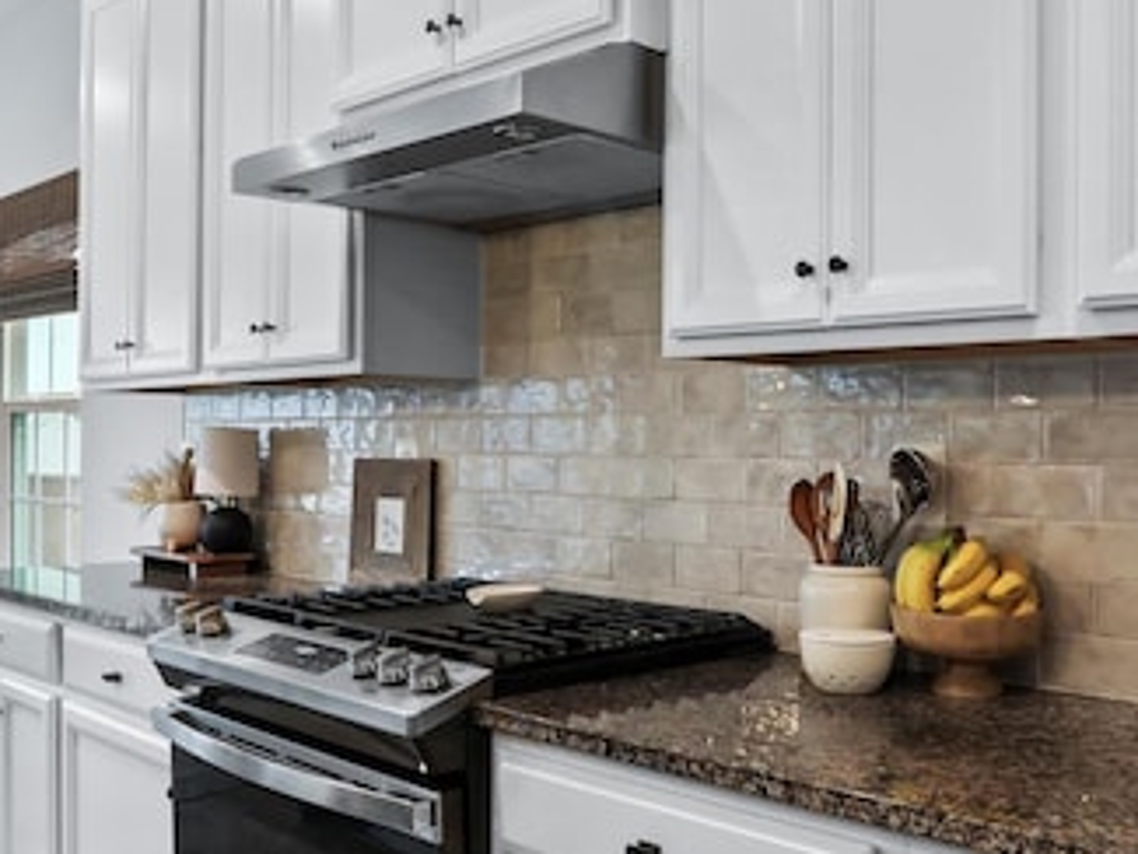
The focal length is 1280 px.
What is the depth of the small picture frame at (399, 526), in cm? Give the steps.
Edges: (393, 457), (393, 581)
True span ≈ 28.5 cm
Span in pixels = 581 − 457 = 124 px
Depth = focal length × true span ÷ span in pixels = 1280 × 28.5 ÷ 124 = 294.2 cm
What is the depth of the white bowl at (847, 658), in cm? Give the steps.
Edges: (798, 653), (896, 653)
True span ≈ 13.5 cm
Span in pixels = 896 − 798 = 98 px
Depth = focal length × true span ÷ span in pixels = 1280 × 13.5 ÷ 98 = 176.3 cm
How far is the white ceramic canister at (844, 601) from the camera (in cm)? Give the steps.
Edges: (798, 597), (891, 597)
True span ≈ 13.6 cm
Span in pixels = 891 − 798 = 93 px
Depth = focal length × true span ÷ span in pixels = 1280 × 13.6 ÷ 93 = 187.2 cm
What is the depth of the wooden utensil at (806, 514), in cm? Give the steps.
Edges: (799, 478), (819, 562)
True span ≈ 13.7 cm
Span in pixels = √((819 − 799)² + (562 − 478)²) = 86 px
Depth = focal length × true span ÷ span in pixels = 1280 × 13.7 ÷ 86 = 203.9 cm
